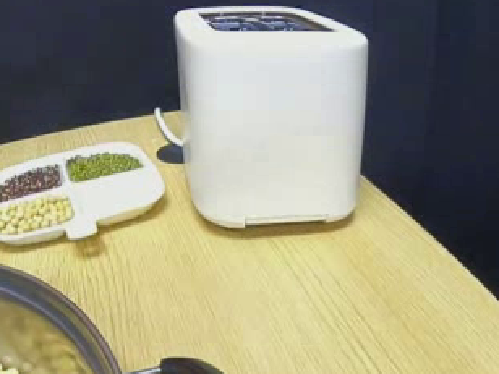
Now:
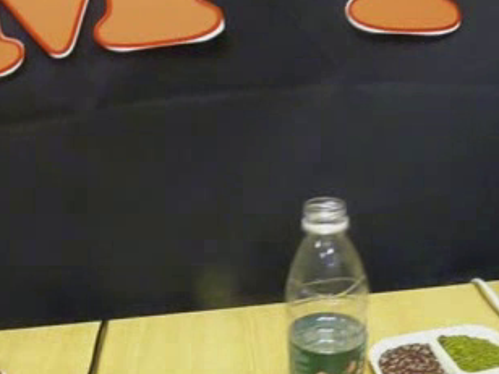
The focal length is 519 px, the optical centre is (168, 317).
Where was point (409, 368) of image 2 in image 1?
[24, 188]
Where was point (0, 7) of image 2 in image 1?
out of view
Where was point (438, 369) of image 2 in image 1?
[52, 185]
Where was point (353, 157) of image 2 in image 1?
[15, 15]
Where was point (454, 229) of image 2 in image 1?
[138, 71]
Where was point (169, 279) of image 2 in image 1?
out of view
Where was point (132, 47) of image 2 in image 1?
out of view
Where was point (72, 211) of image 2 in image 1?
out of view
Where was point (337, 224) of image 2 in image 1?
out of view
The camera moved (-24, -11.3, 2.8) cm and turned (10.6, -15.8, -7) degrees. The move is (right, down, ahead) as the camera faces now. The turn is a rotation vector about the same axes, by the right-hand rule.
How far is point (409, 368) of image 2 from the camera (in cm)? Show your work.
In image 1: (24, 188)
Lens distortion: too large to triangulate
Depth by eye ≈ 48.3 cm
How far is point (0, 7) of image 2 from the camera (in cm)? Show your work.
In image 1: out of view, so can't triangulate
Depth by eye ≈ 52.7 cm
